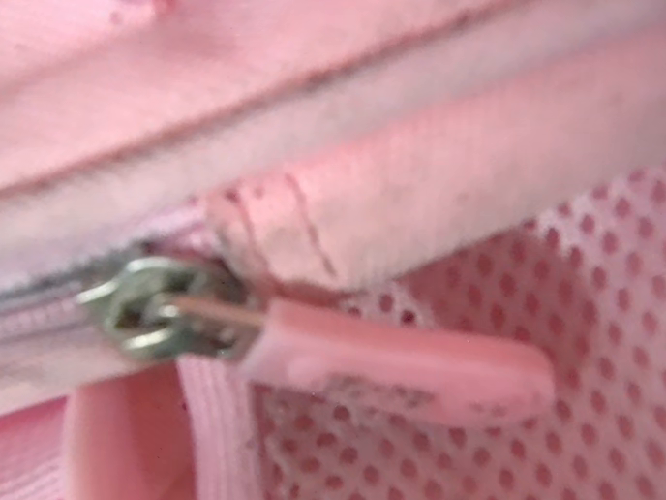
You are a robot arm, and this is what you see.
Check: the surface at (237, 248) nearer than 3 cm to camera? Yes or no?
No.
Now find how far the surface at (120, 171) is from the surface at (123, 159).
0.1 cm.
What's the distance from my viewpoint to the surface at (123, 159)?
5.5 cm.
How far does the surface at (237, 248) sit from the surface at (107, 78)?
1.7 cm.
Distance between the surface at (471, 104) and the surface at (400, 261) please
1.4 cm.
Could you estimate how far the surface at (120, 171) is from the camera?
5.5 cm.
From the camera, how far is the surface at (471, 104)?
5.4 cm.
